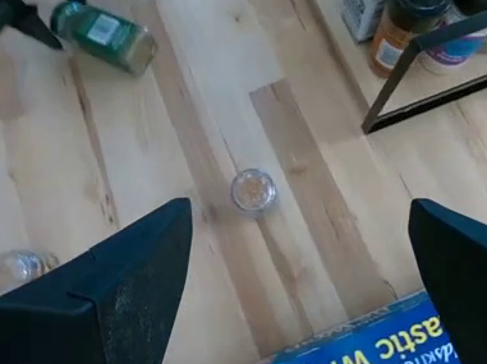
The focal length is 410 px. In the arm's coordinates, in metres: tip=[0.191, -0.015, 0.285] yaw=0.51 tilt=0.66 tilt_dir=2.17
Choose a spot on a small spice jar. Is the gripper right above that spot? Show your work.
Small spice jar: at (418, 4)
Where the gripper would land: (296, 255)
Gap right in the image ~ 0.092 m
Gap up in the image ~ 0.170 m
Image right, in the arm's axes = (cos(yaw), sin(yaw)) = (cos(0.51), sin(0.51)) = (0.873, 0.488)
Image up, in the arm's axes = (-sin(yaw), cos(yaw)) = (-0.488, 0.873)
Move = gap right * image right + gap up * image up = 0.092 * (0.873, 0.488) + 0.170 * (-0.488, 0.873) = (-0.003, 0.193) m
Target = tip + move = (0.191, -0.015) + (-0.003, 0.193) = (0.188, 0.178) m
Distance to move = sqrt((-0.003)**2 + 0.193**2) = 0.193 m
Lined up (within 0.02 m)? 0.193 >= 0.02, so no
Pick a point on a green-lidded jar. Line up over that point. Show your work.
Green-lidded jar: at (109, 36)
Where the gripper would land: (296, 255)
Gap right in the image ~ -0.187 m
Gap up in the image ~ 0.217 m
Image right, in the arm's axes = (cos(yaw), sin(yaw)) = (cos(0.51), sin(0.51)) = (0.873, 0.488)
Image up, in the arm's axes = (-sin(yaw), cos(yaw)) = (-0.488, 0.873)
Move = gap right * image right + gap up * image up = -0.187 * (0.873, 0.488) + 0.217 * (-0.488, 0.873) = (-0.269, 0.098) m
Target = tip + move = (0.191, -0.015) + (-0.269, 0.098) = (-0.078, 0.083) m
Distance to move = sqrt((-0.269)**2 + 0.098**2) = 0.286 m
Lined up to begin with (within 0.02 m)? 0.286 >= 0.02, so no
